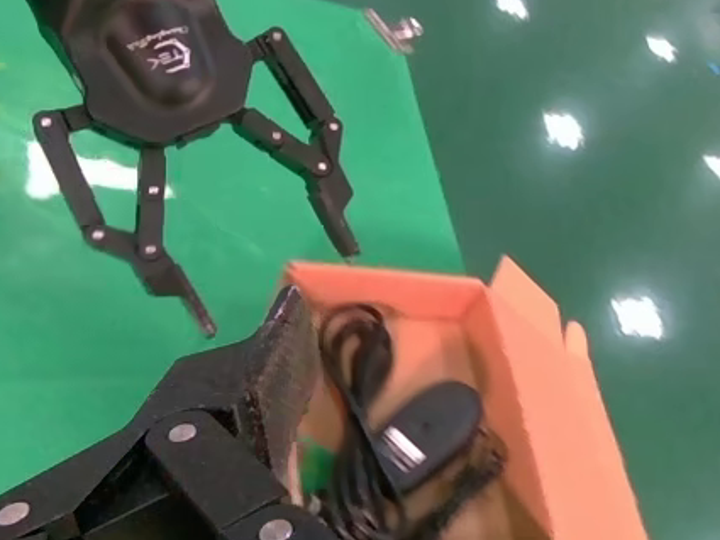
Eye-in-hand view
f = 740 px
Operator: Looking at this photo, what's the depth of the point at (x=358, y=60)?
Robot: 34.9 inches.
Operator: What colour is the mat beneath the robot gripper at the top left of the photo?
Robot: Bright green
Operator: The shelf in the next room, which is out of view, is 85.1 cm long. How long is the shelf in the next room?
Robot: The shelf in the next room is 85.1 cm long.
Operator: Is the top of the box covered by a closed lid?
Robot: No, it's open
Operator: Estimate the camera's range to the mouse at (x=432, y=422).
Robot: 23.7 inches.
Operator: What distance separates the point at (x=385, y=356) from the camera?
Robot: 24.2 inches.
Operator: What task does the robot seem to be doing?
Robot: The robot seems to be handling an open box that holds a dark mouse-like object and a black cable.
